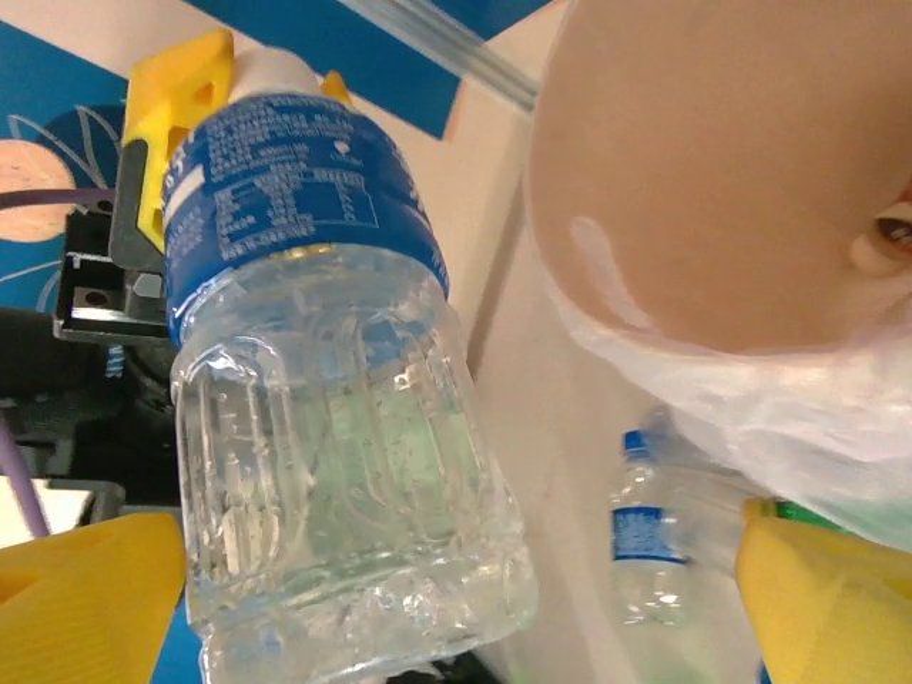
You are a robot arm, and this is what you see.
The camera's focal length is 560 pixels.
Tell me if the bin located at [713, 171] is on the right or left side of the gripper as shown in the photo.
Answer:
right
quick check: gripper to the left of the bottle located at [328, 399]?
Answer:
nope
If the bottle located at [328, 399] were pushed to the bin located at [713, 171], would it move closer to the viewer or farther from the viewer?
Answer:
farther
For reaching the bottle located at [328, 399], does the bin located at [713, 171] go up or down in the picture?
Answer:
down
